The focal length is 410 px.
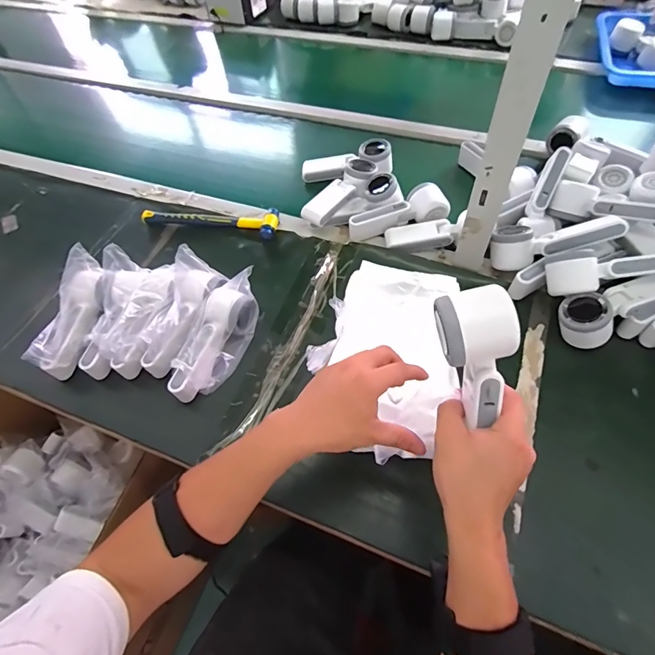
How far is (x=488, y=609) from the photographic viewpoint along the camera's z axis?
0.31 m

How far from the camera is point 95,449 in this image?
31.96 inches

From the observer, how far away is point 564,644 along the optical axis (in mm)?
846

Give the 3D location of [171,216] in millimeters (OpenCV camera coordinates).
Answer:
(-278, -198, 735)

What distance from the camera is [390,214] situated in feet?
2.20

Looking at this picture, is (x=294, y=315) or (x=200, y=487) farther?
(x=294, y=315)

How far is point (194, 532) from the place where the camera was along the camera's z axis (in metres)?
0.35

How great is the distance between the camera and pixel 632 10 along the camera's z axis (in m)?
1.07

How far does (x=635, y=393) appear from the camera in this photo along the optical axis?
519 mm

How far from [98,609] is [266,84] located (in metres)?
1.77

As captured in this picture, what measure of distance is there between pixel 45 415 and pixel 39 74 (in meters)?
1.08

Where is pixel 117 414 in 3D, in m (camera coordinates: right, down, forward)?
(-0.289, 0.119, 0.565)

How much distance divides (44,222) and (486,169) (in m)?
0.78

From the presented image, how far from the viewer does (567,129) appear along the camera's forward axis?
2.421 feet

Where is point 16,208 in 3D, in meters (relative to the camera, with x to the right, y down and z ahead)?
(-0.602, -0.231, 0.797)

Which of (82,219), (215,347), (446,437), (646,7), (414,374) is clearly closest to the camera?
(446,437)

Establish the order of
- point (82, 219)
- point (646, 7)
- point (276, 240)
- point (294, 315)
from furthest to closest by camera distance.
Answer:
point (646, 7)
point (82, 219)
point (276, 240)
point (294, 315)

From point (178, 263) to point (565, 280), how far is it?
1.720 feet

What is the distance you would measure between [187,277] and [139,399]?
0.604 ft

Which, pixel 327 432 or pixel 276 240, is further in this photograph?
pixel 276 240

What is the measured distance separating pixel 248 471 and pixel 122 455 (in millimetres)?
586

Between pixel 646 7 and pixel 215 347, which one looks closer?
pixel 215 347

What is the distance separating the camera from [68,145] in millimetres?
1318
